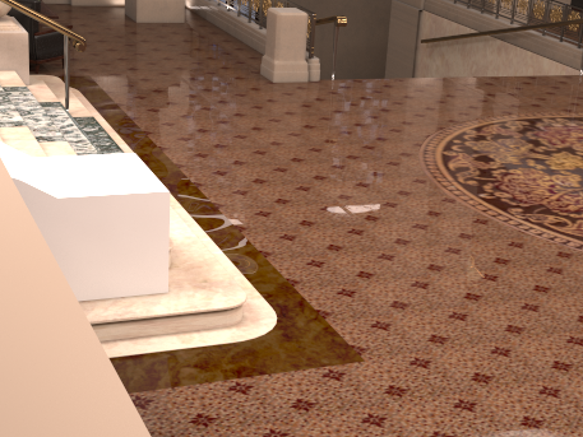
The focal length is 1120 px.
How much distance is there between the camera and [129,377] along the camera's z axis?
6292 mm

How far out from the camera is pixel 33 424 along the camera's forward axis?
12.8 feet

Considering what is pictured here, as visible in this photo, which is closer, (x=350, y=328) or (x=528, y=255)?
(x=350, y=328)

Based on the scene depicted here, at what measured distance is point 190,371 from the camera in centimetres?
640

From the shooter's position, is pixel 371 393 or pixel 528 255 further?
pixel 528 255

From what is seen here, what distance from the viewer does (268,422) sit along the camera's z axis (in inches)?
232

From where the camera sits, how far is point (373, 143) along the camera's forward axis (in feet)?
36.7

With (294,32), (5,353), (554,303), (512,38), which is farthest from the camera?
(512,38)

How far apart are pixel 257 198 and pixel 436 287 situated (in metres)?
2.15

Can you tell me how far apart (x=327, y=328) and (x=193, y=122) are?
15.9 ft

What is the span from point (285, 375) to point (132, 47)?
9.06 m

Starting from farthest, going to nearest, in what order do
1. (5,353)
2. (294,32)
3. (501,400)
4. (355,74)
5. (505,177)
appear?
1. (355,74)
2. (294,32)
3. (505,177)
4. (501,400)
5. (5,353)

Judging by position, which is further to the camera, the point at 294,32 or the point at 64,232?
the point at 294,32

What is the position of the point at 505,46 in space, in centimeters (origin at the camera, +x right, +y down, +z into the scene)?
(327, -262, 1709)

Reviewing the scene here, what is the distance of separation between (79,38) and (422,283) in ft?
14.7

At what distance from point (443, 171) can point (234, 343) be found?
168 inches

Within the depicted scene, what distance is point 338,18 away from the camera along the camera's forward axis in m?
13.4

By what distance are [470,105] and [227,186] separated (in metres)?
4.43

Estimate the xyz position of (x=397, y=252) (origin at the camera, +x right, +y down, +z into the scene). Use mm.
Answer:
(794, 259, 8372)

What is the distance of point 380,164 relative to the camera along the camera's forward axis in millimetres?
10502

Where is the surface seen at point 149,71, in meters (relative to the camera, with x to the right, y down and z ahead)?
(-1.65, -1.72, 13.48)

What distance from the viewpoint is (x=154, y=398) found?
609cm

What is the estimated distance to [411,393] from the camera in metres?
6.30
